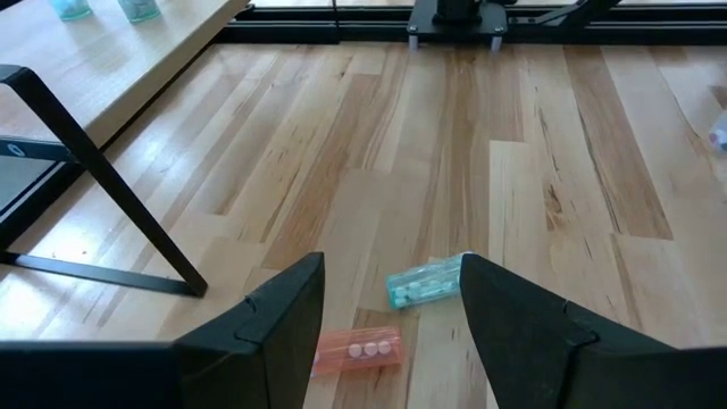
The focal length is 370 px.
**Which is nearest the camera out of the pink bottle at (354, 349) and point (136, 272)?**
The nearer one is the pink bottle at (354, 349).

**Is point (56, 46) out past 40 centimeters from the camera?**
nope

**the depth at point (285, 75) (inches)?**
It's about 18.6 inches away.

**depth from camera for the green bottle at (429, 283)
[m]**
Roughly 0.245 meters from the viewpoint.

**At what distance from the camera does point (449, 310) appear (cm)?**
The depth is 24.6 centimeters.

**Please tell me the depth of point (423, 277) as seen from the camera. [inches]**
9.7 inches, roughly.

